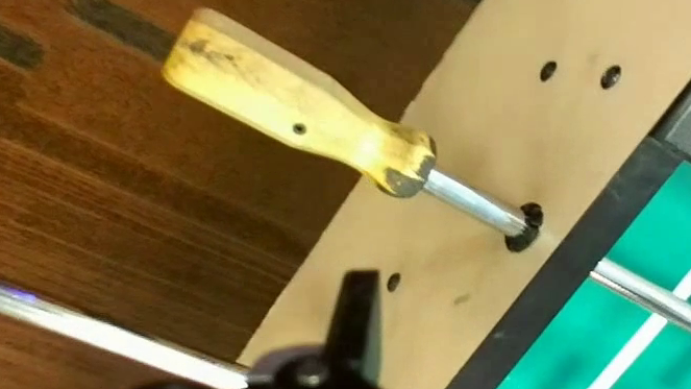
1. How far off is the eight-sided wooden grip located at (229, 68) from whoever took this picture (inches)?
~12.7 in
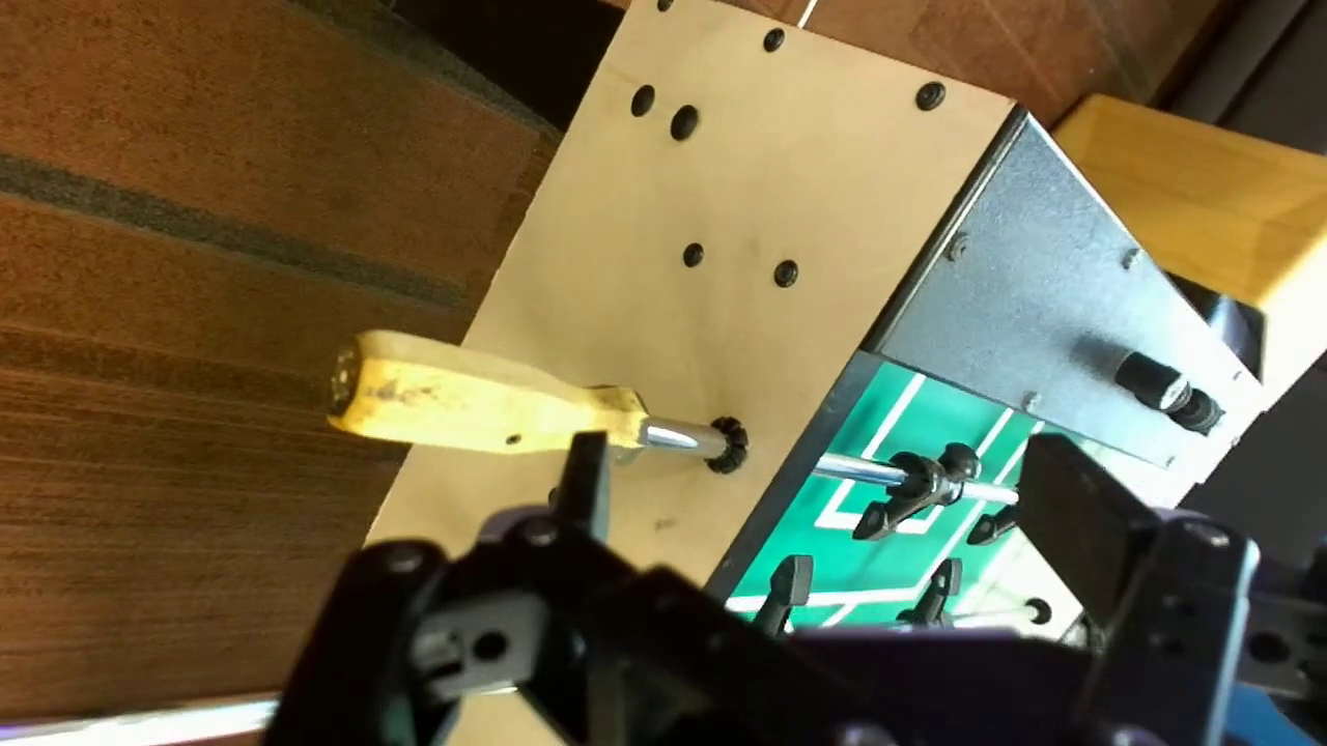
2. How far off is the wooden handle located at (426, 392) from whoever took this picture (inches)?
~10.0 in
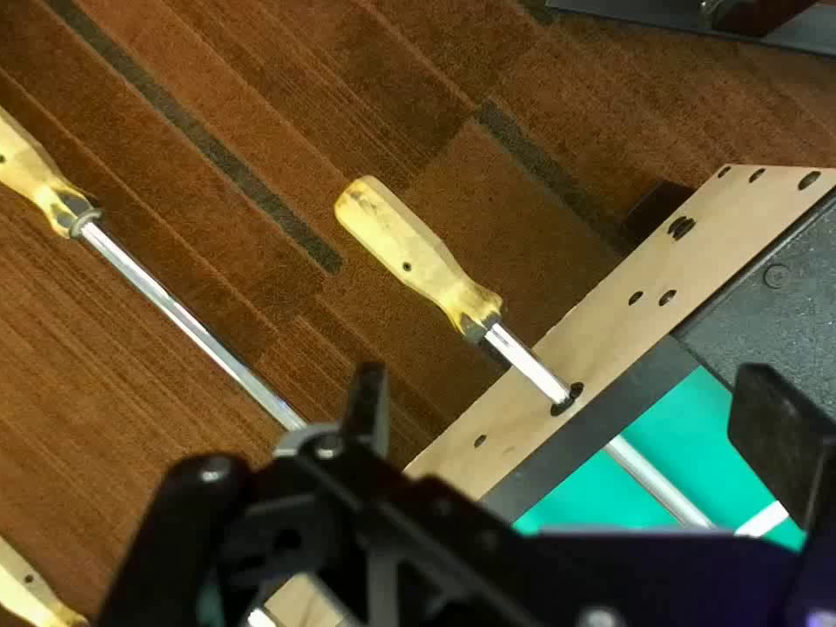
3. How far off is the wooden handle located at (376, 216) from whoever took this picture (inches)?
~15.6 in
